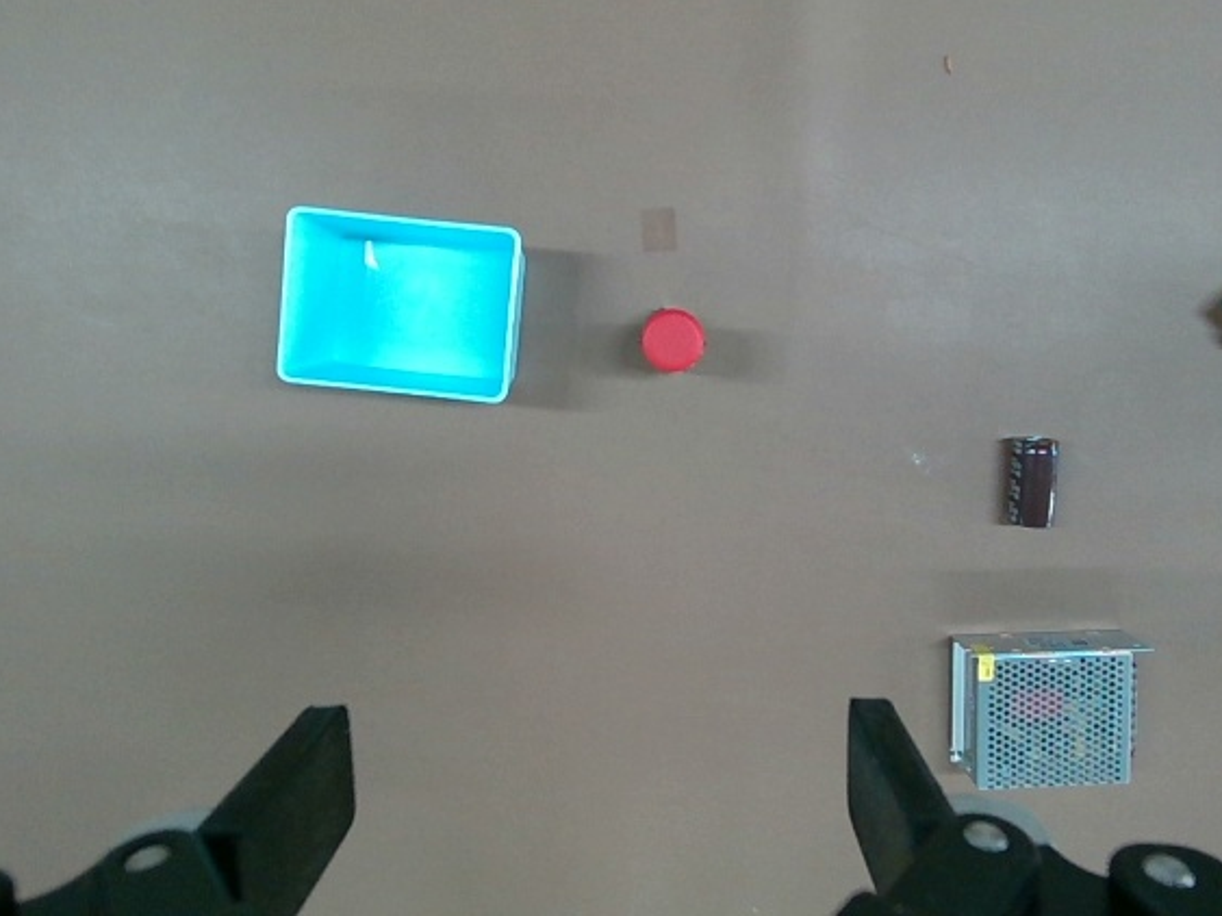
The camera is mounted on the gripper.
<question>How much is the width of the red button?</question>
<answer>Something like 3.7 cm.</answer>
